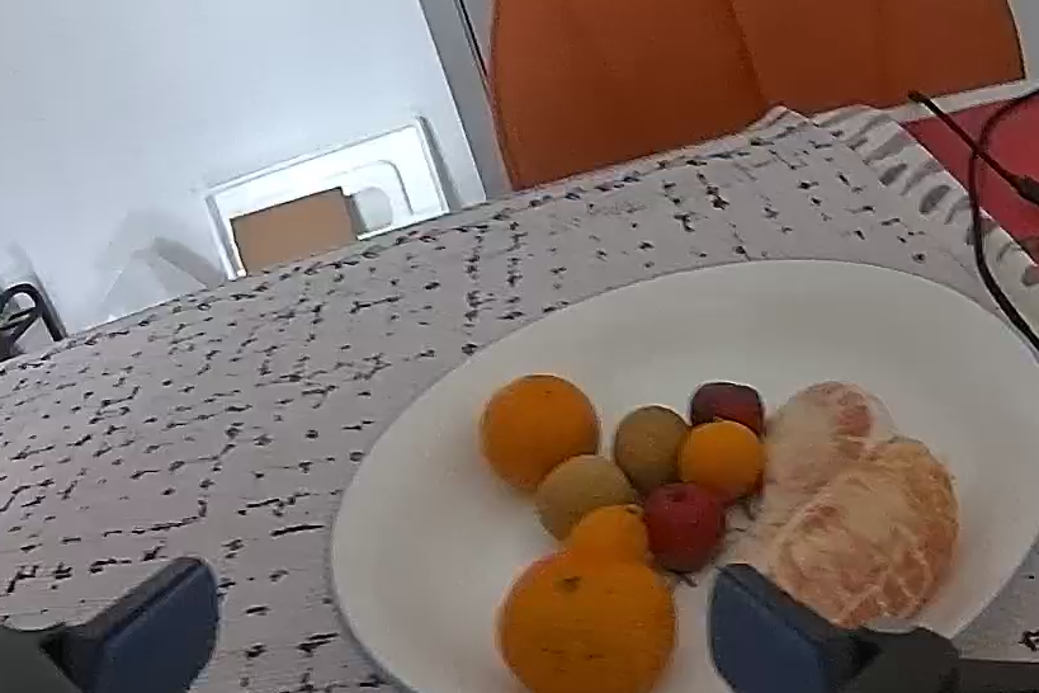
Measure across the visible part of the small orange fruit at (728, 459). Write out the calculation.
Actual size ≈ 2.5 cm
Endpoints: (684, 439), (762, 475)
Apparent size = sqrt((762 - 684)^2 + (475 - 439)^2) = 86 px
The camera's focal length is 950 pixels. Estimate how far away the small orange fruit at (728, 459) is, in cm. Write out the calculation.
Distance = focal length * actual size / apparent size = 950 * 2.5 / 86 = 27.6 cm
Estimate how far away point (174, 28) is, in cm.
171.0
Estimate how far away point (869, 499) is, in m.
0.209
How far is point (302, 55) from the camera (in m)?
1.727
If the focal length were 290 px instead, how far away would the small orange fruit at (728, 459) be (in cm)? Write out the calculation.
Distance = focal length * actual size / apparent size = 290 * 2.5 / 86 = 8.4 cm
